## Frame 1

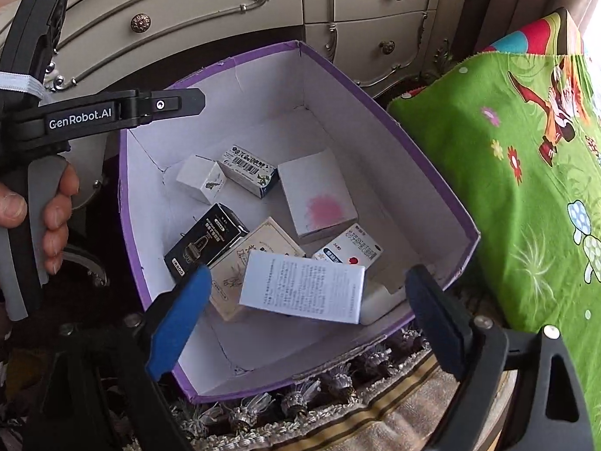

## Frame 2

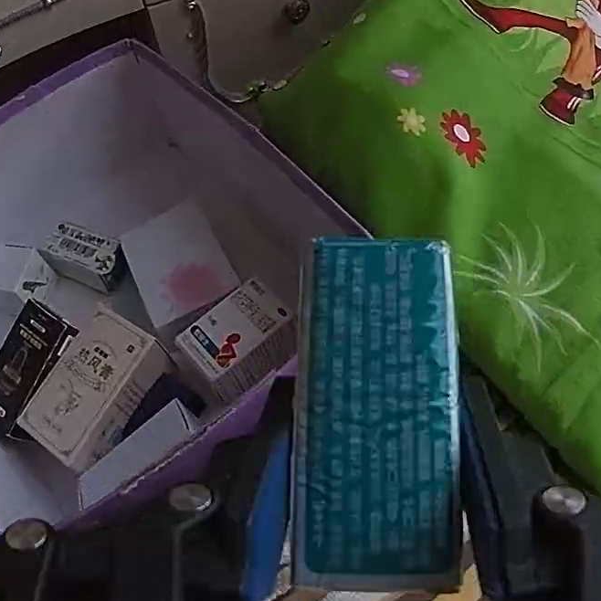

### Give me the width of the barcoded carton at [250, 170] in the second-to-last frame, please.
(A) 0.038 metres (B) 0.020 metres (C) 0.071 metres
A

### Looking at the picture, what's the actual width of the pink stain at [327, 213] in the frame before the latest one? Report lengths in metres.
0.035 metres.

